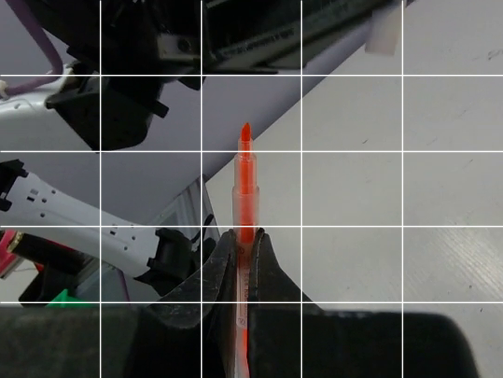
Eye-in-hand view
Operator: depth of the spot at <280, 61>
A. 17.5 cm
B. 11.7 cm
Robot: A
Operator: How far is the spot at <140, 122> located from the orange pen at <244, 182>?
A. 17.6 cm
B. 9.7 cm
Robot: A
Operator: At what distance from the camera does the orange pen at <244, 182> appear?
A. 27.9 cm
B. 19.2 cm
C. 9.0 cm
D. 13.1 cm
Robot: D
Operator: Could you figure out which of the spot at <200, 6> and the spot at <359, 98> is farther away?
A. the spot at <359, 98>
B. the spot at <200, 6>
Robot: A
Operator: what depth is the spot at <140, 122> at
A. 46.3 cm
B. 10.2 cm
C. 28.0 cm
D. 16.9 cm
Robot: C
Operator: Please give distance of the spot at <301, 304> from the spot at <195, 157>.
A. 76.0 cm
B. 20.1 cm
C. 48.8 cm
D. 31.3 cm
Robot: A
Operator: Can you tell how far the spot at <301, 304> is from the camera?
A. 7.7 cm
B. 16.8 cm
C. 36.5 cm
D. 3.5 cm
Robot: A
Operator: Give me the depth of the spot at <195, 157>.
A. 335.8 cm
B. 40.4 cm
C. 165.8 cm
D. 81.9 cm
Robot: D
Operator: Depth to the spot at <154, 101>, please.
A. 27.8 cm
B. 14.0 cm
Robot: A
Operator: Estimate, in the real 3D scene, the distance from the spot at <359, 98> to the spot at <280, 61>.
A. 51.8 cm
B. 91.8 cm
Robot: A
